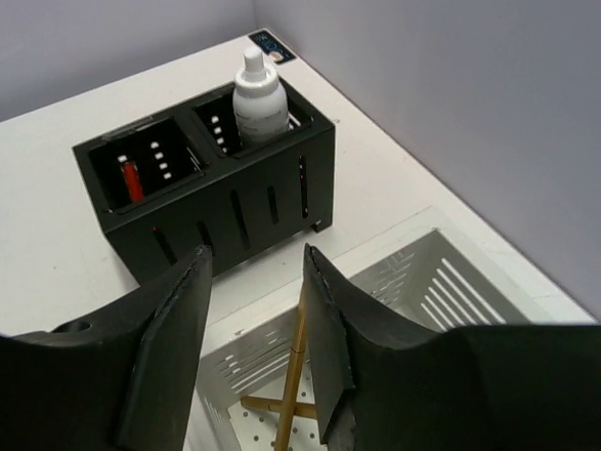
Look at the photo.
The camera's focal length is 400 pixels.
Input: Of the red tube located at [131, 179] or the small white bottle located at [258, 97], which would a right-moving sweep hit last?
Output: The small white bottle.
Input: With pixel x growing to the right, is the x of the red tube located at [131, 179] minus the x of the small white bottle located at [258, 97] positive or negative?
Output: Negative.
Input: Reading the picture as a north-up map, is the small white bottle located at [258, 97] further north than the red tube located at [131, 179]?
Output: Yes.
